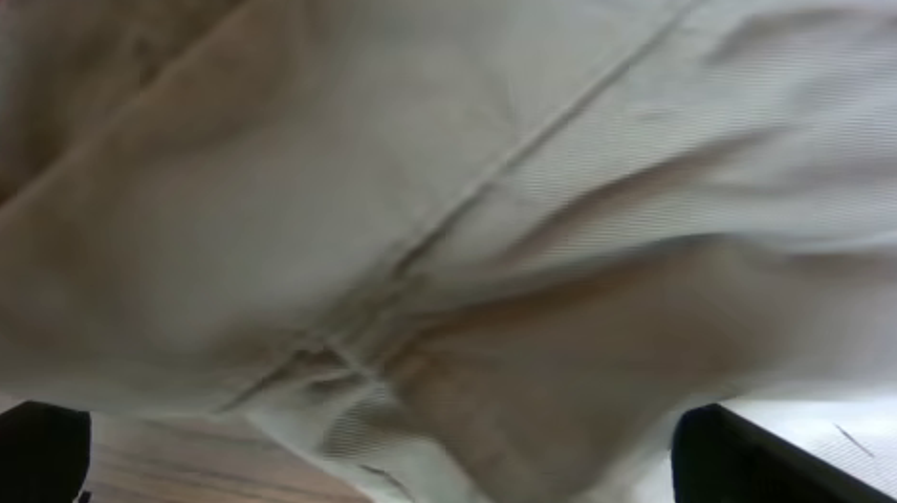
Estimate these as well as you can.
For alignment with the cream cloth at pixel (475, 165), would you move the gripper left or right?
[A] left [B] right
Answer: B
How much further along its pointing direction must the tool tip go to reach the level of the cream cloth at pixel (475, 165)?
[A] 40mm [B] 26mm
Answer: B
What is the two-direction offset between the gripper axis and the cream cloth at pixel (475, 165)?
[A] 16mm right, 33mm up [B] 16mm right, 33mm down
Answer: A
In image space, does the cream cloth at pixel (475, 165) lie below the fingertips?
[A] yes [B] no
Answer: B
